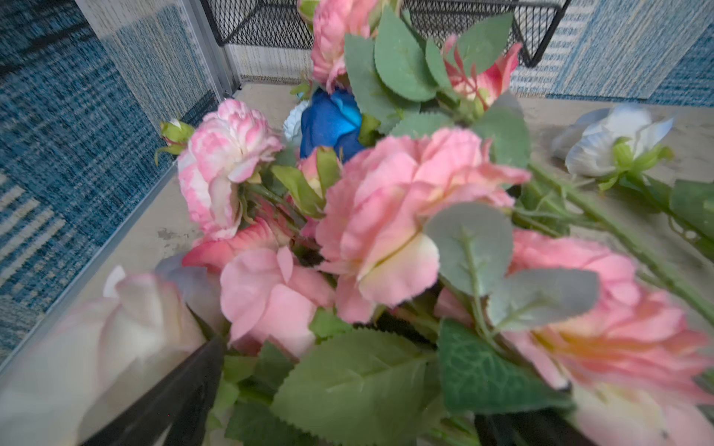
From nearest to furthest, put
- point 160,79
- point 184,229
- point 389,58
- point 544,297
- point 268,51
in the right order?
1. point 544,297
2. point 389,58
3. point 184,229
4. point 160,79
5. point 268,51

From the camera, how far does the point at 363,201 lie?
72 millimetres

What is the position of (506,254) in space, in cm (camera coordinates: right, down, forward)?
(4.4, 1.0, 6.8)

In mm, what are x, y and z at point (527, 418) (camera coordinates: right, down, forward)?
(50, 52, 68)

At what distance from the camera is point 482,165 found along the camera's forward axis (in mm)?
74

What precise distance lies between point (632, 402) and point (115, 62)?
429mm

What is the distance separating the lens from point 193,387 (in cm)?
7.4

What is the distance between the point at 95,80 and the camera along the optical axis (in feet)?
0.825

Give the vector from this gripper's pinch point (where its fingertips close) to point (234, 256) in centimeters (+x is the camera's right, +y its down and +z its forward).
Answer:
(-6.5, -2.8, 5.7)

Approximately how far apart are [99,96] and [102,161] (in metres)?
0.062

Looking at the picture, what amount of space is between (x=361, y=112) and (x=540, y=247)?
0.107 meters

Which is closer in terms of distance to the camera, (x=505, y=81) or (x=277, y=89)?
(x=505, y=81)

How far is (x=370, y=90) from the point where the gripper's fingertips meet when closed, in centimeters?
12.3

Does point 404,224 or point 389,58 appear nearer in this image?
point 404,224

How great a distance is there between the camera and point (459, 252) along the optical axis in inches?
2.68

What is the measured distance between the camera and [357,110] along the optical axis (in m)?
0.152

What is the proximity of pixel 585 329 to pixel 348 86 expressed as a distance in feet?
0.477

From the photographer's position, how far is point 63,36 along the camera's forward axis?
0.734 ft

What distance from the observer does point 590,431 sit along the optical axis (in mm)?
69

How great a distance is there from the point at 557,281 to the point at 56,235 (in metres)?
0.369

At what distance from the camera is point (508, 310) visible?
7.1 cm

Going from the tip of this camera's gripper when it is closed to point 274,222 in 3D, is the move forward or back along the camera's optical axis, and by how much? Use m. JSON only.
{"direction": "forward", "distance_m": 0.070}

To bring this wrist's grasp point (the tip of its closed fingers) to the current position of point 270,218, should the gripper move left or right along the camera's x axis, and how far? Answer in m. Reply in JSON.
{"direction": "left", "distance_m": 0.047}

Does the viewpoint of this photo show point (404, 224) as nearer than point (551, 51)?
Yes

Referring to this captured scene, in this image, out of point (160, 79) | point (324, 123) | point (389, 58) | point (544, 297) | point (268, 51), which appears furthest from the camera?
point (268, 51)

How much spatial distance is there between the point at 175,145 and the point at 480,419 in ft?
0.842

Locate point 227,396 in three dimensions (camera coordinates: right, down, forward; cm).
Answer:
(-4.0, 5.9, 8.7)
